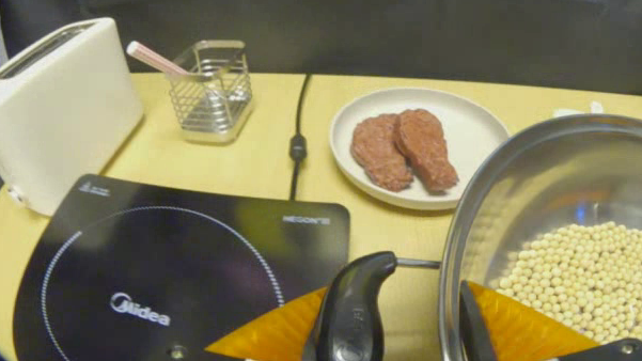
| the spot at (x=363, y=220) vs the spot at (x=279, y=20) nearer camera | the spot at (x=363, y=220) |
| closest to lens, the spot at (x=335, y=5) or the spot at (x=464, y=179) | the spot at (x=464, y=179) |
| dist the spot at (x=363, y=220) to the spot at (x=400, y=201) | 42 mm |
